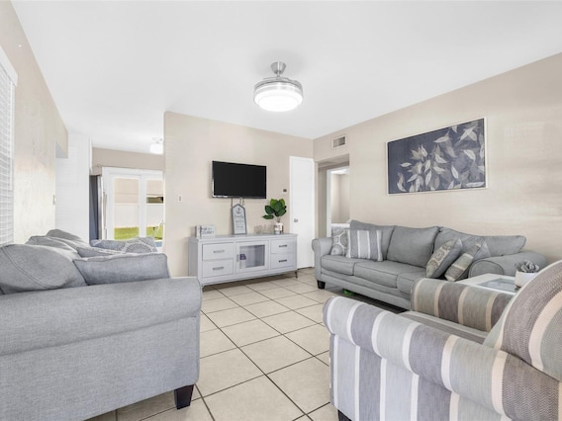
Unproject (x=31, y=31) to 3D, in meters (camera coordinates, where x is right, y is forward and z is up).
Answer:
(-1.97, 2.18, 1.42)

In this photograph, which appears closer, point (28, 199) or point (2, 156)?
point (2, 156)

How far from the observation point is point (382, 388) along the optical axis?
1.15 metres

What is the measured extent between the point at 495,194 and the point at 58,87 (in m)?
4.94

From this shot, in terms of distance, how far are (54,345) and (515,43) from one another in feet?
12.2

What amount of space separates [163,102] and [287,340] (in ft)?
10.5

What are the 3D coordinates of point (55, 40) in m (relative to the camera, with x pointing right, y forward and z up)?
(-1.86, 2.29, 1.41)

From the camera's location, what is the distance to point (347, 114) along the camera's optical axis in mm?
4041

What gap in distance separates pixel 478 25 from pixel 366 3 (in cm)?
96

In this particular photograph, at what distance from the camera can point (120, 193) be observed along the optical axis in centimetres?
634

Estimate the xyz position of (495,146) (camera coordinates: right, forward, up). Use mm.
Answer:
(2235, 2954, 666)

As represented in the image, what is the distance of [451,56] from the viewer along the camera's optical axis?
8.44 feet

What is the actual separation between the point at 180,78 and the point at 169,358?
2.69m

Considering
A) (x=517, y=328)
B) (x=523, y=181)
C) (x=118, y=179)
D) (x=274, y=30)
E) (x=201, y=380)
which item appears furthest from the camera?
(x=118, y=179)

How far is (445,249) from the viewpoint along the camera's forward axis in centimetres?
259

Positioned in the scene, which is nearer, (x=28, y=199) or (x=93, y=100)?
(x=28, y=199)

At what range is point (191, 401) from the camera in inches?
61.8

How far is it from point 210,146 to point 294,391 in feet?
11.6

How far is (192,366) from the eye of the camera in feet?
4.82

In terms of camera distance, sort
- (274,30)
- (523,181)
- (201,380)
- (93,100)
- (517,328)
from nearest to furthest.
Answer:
(517,328) → (201,380) → (274,30) → (523,181) → (93,100)

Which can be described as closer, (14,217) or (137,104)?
(14,217)

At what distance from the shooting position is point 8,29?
6.09ft

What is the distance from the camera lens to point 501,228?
2912mm
